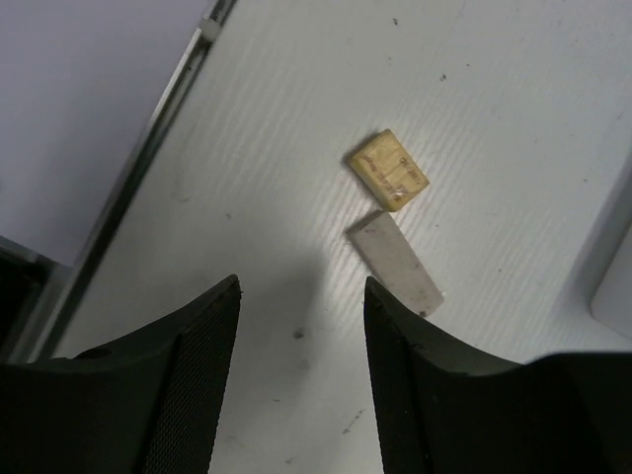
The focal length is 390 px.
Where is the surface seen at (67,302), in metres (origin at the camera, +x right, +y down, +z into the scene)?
(-0.112, 0.027, 0.173)

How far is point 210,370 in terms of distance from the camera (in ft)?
0.361

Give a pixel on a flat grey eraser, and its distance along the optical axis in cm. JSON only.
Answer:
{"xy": [395, 262], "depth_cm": 18.1}

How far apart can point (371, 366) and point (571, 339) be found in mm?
149

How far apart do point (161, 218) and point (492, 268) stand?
16.5 cm

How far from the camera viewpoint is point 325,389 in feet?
0.632

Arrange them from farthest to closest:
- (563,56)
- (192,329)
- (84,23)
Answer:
(563,56)
(84,23)
(192,329)

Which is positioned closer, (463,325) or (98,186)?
(98,186)

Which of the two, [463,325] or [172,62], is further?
[463,325]

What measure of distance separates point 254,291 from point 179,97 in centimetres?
9.5

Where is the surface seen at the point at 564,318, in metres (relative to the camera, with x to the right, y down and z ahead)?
(0.135, 0.041, 0.208)

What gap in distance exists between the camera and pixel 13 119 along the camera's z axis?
161 mm

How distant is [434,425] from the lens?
0.061m

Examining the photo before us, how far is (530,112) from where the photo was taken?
195mm

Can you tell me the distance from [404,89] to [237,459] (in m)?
0.199

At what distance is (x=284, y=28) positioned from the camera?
0.176 m

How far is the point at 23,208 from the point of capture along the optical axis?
0.540 ft

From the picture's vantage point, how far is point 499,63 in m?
0.191

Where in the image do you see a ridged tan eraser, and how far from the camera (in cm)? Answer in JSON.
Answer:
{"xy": [388, 170], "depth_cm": 17.5}
